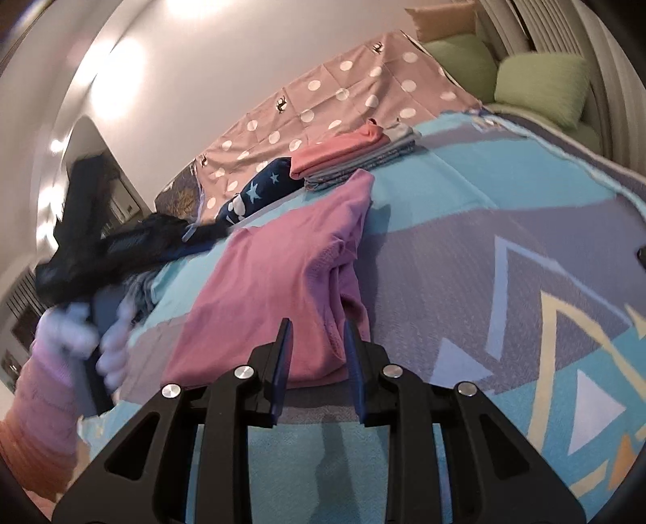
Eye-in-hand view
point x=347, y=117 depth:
94.5 cm
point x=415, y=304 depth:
15.8 cm
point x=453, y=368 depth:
11.1 cm
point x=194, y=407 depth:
6.3 cm
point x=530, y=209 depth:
17.4 cm
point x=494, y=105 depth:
71.5 cm
